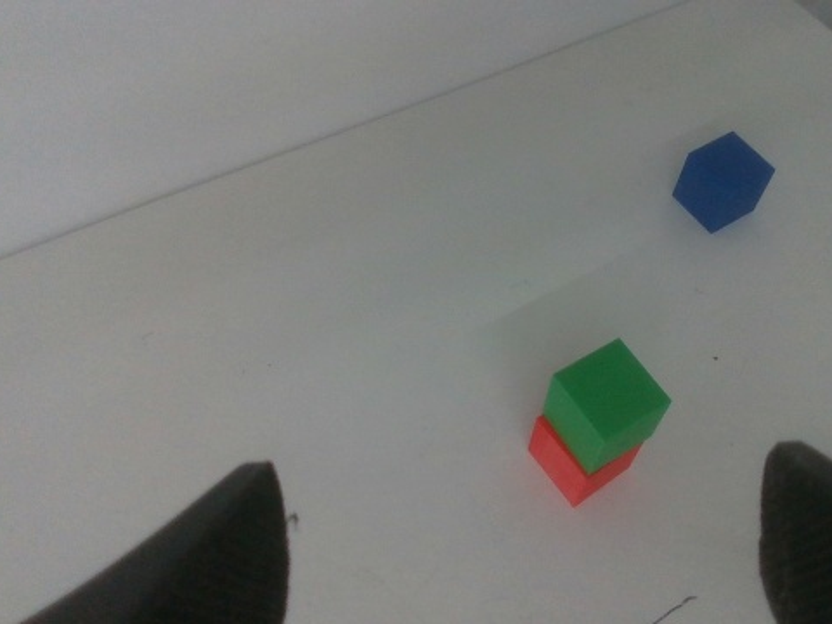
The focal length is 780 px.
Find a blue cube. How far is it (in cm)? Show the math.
Pixel: (728, 172)
Edge pixels: (692, 212), (751, 149)
Size in the image = √((751 − 692)² + (212 − 149)²) = 86 px
Real size ≈ 6.7 cm
Depth = focal length × real size / size in the image = 780 × 6.7 / 86 = 60.8 cm
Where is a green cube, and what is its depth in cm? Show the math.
Pixel: (609, 404)
Edge pixels: (560, 435), (647, 373)
Size in the image = √((647 − 560)² + (435 − 373)²) = 107 px
Real size ≈ 6.3 cm
Depth = focal length × real size / size in the image = 780 × 6.3 / 107 = 45.9 cm
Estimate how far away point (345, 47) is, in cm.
61.4
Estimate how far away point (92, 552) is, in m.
0.482
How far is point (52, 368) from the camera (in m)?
0.553
